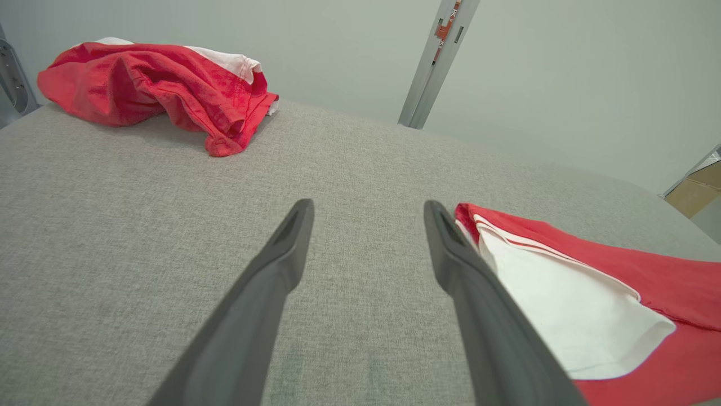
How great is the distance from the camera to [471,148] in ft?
1.419

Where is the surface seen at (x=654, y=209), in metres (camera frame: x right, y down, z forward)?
(0.528, 0.031, 0.466)

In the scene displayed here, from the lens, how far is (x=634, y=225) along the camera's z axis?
0.382 meters

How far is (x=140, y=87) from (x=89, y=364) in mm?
202

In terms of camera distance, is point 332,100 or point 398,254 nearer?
point 398,254

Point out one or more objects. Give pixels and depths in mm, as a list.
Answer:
- collar [541, 270]: 246 mm

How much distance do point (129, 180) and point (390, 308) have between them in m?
0.232

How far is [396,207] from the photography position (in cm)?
27.0

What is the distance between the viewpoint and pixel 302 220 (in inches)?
3.56

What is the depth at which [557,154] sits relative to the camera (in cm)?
82.6

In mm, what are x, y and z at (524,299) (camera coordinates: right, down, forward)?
(136, 89, 222)

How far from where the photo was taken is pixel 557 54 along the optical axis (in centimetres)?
64.2

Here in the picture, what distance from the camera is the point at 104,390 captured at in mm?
128

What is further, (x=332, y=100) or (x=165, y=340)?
(x=332, y=100)

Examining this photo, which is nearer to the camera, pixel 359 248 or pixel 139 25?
pixel 359 248

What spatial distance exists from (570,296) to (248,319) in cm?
27.7

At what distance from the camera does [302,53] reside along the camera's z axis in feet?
2.077

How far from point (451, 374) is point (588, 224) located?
298mm
